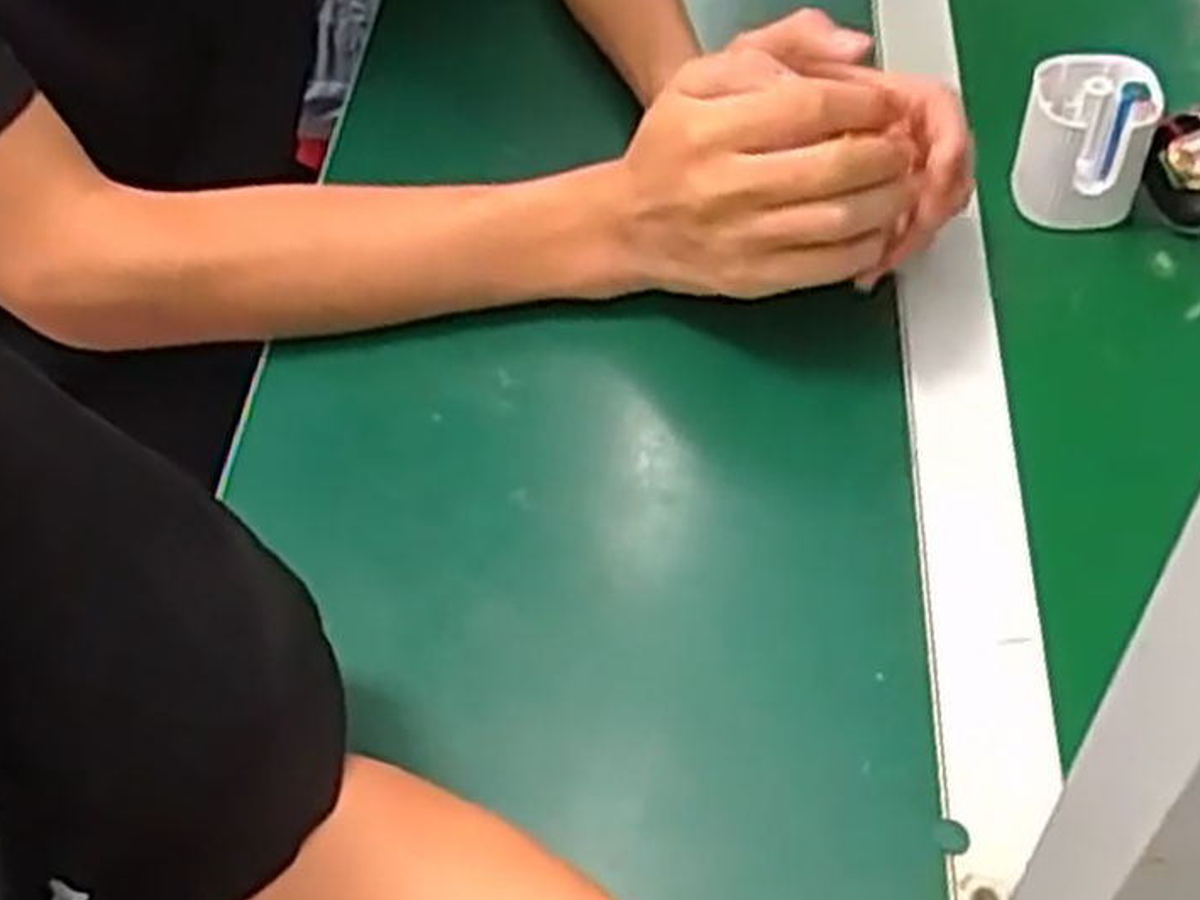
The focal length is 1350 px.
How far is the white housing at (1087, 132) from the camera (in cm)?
65.4
